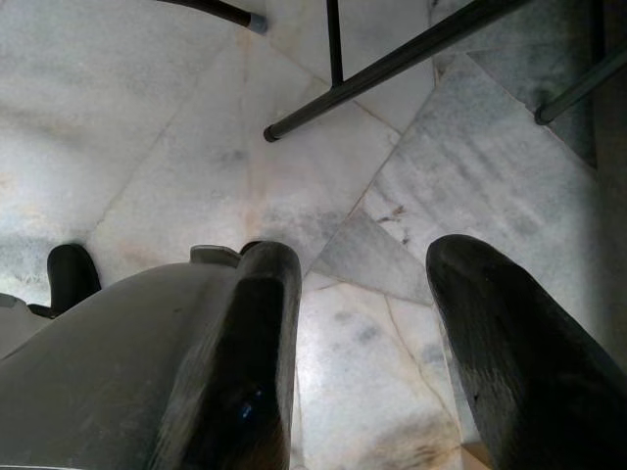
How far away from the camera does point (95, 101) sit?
1.993 feet

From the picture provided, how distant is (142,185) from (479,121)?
0.554 m

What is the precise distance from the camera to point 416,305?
2.159ft

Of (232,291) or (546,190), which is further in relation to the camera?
(546,190)

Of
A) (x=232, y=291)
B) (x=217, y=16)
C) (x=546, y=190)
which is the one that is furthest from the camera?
(x=546, y=190)

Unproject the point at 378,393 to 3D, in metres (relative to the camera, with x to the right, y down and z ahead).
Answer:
(0.109, 0.272, 0.658)

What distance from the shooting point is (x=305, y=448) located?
0.655m

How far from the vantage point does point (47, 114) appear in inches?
23.91

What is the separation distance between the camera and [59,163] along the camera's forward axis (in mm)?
609

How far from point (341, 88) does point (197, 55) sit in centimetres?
29.3

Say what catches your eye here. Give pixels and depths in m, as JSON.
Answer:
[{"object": "pale floor", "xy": [148, 127], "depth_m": 0.609}]

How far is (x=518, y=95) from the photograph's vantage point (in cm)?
64.1

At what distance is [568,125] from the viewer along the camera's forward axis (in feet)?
2.184

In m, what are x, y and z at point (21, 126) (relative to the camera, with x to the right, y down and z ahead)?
(-0.448, -0.157, 0.608)

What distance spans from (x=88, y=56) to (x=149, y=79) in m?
0.099

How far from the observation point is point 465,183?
0.659 metres

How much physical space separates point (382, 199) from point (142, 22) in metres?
0.462
